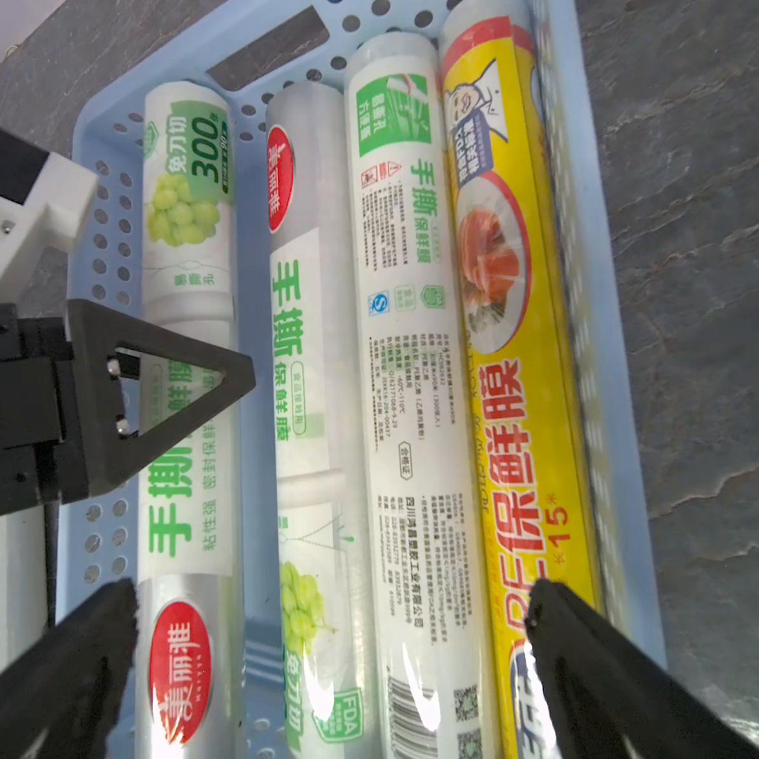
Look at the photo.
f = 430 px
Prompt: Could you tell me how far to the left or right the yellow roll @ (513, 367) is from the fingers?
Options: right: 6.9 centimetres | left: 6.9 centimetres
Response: right: 6.9 centimetres

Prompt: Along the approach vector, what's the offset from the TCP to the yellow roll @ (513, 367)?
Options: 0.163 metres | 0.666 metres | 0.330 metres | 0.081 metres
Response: 0.081 metres

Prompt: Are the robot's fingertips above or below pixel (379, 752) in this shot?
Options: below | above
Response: above

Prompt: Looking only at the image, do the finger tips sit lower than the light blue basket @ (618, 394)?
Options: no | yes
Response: yes

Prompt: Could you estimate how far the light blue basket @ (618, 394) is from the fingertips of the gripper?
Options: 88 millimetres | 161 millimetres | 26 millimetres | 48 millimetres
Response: 88 millimetres

